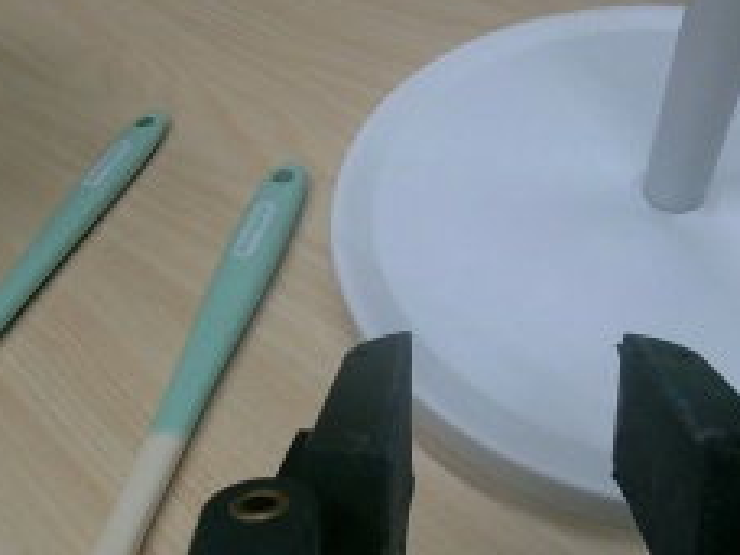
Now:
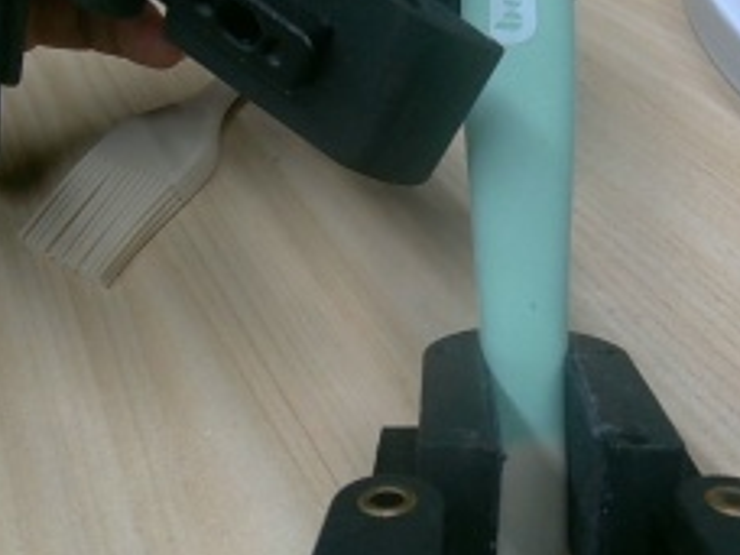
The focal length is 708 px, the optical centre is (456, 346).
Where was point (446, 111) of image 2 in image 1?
moved
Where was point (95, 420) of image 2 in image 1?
out of view
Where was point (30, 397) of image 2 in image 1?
out of view
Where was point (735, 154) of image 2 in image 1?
hidden
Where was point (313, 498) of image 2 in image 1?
out of view
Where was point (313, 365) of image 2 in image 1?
out of view
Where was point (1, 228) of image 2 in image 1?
out of view
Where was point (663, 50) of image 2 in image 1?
[323, 346]
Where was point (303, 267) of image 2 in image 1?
out of view
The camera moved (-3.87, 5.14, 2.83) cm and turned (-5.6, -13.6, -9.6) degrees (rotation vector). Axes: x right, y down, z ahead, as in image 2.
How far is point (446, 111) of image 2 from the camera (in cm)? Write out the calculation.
In image 1: it moved, so can't triangulate
Depth ≈ 8.8 cm
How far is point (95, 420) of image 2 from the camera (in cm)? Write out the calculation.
In image 1: out of view, so can't triangulate
Depth ≈ 14.3 cm
